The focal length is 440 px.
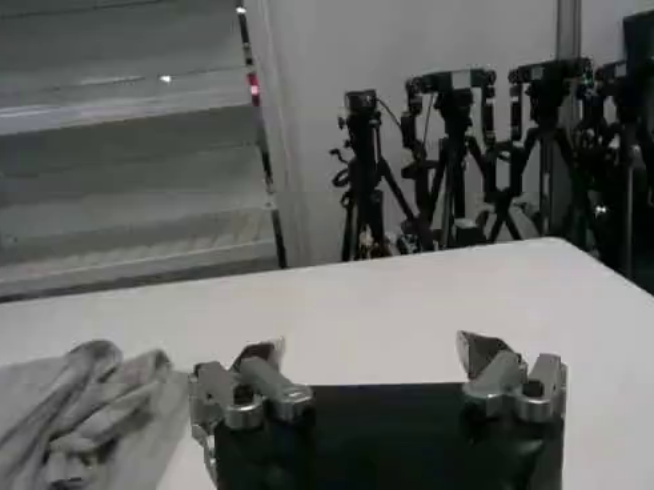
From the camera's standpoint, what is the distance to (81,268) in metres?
1.145

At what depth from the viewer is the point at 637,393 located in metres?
0.339

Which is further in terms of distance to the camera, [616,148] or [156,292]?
[616,148]

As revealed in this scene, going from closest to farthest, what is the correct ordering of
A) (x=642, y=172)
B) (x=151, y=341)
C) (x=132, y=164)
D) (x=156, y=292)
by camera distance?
(x=151, y=341) → (x=156, y=292) → (x=642, y=172) → (x=132, y=164)

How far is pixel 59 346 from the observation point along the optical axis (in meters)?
0.587

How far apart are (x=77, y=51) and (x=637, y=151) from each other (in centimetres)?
166.7

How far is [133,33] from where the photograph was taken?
4.444 ft

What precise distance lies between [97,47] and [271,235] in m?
0.784

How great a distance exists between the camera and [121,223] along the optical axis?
1.473m

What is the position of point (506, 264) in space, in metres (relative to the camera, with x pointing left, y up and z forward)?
(-0.263, -0.028, 0.624)

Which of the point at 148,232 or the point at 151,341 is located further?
the point at 148,232

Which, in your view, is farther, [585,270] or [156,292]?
[156,292]

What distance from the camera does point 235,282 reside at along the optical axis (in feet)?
2.335

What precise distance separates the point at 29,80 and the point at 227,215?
2.246ft

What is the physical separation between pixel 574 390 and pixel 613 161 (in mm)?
1168

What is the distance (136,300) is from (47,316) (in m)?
0.131

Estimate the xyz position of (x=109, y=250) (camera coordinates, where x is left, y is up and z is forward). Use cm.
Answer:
(59.8, -1.7, 126.8)

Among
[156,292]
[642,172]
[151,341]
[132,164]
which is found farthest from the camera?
[132,164]

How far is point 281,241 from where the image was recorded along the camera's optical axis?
993 mm

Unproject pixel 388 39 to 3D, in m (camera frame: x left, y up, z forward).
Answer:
(-0.218, 0.724, 1.552)

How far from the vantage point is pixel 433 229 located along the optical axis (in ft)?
4.093

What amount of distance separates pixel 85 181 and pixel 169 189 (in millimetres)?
252

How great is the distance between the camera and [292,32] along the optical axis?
1514 mm
